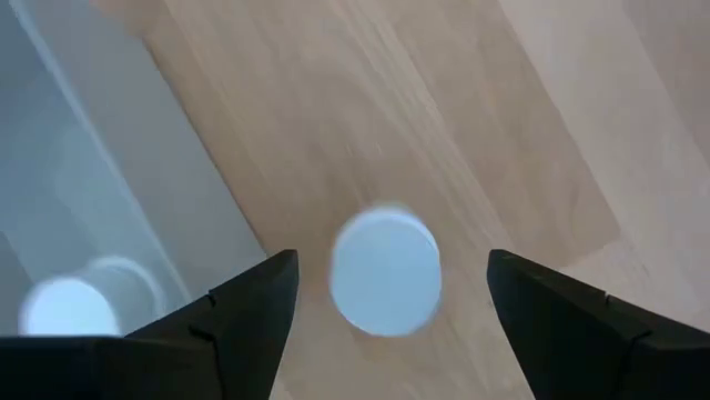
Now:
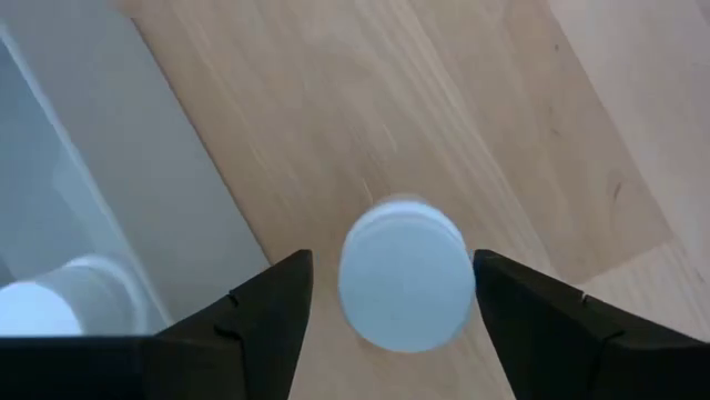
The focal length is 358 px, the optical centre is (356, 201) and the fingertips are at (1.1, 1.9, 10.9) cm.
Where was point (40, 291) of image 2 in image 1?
[82, 287]
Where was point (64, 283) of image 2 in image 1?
[101, 281]
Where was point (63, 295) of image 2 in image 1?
[101, 290]
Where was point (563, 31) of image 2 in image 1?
[527, 56]
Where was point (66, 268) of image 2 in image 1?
[98, 268]
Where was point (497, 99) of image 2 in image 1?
[472, 115]
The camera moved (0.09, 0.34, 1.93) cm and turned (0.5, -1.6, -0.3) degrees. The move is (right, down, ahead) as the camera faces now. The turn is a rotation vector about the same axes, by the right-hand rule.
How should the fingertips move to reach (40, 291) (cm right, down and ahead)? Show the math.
In image 1: (82, 287)
Lens distortion: small
Corrected for the turn = (82, 287) rotated by (-0.5, 1.6, 0.3) degrees = (97, 287)
Disparity in x = 97 - 40 = 57 px
Pixels from centre = 97 - 356 = -259 px
Depth = (focal length * move right - pixels from centre * move ahead) / disparity = (358 * 0.09 - (-259) * 1.93) / 57 = (32.22 - (-499.87)) / 57 = 532.09 / 57 = 9.3 cm
Right of the camera ~ -8.4 cm
Down from the camera ~ 2.4 cm
From the fingertips = (right, down, depth) - fingertips = (-8.4, 2.4, 9.3) - (1.1, 1.9, 10.9) = (-9.5, 0.5, -1.6) cm
Is that point where the fingertips would close? no
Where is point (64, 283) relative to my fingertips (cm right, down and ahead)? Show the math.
In image 1: (101, 281)
Lens distortion: small
Corrected for the turn = (101, 281) rotated by (-0.5, 1.6, 0.3) degrees = (115, 281)
Disparity in x = 115 - 64 = 51 px
Pixels from centre = 115 - 356 = -241 px
Depth = (focal length * move right - pixels from centre * move ahead) / disparity = (358 * 0.09 - (-241) * 1.93) / 51 = (32.22 - (-465.13)) / 51 = 497.35 / 51 = 9.8 cm
Right of the camera ~ -8.1 cm
Down from the camera ~ 2.3 cm
From the fingertips = (right, down, depth) - fingertips = (-8.1, 2.3, 9.8) - (1.1, 1.9, 10.9) = (-9.2, 0.4, -1.1) cm
Is that point where the fingertips would close? no
